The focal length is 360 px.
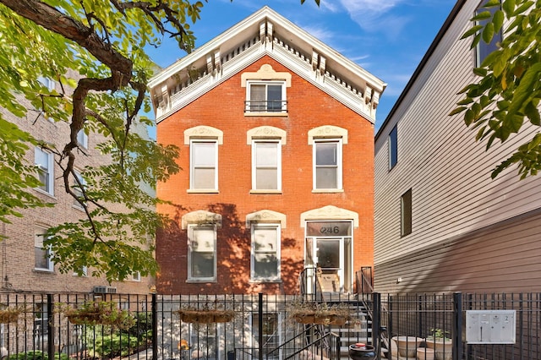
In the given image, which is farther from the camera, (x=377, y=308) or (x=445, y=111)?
(x=445, y=111)

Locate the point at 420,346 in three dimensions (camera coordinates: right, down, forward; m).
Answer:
(4.31, 4.77, 10.41)

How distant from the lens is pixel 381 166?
69.6 ft

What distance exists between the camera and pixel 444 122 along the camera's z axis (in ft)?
41.8

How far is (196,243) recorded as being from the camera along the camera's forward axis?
535 inches

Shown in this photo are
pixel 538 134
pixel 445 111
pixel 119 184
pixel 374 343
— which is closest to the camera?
pixel 538 134

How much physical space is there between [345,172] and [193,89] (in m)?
6.65

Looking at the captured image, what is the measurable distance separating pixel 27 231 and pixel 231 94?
9903mm

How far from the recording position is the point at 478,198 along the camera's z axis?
34.2ft

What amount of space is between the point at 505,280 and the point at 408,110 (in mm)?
9440

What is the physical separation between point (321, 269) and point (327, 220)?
5.91 feet

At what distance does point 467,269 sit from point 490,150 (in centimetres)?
365

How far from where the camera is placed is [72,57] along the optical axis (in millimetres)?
7703

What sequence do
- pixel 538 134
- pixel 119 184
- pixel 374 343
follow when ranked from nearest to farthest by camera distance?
1. pixel 538 134
2. pixel 374 343
3. pixel 119 184

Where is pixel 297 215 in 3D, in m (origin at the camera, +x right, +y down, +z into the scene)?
(0.99, 1.34, 13.51)

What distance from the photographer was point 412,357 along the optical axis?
9.91 meters

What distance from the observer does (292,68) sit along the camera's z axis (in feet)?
46.5

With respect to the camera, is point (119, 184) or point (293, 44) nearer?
point (119, 184)

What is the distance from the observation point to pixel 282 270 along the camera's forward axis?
43.6 feet

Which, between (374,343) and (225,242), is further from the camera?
(225,242)

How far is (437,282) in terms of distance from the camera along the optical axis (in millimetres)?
12703

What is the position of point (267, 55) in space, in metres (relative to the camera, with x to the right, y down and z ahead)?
(-0.12, -4.91, 14.28)

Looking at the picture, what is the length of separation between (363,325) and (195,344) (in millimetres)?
5976
